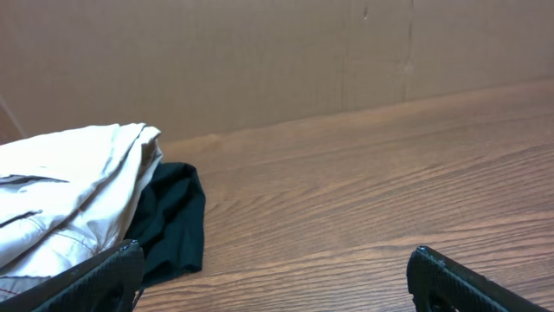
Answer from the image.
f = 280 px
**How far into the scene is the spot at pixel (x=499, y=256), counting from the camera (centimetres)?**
26.8 cm

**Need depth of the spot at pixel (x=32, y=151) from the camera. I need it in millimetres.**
336 mm

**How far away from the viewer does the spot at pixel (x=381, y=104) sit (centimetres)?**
63.2 cm

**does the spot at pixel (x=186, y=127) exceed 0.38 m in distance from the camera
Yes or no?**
yes

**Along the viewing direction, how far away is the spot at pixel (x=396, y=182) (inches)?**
15.2 in

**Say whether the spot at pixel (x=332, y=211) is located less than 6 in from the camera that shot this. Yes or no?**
no

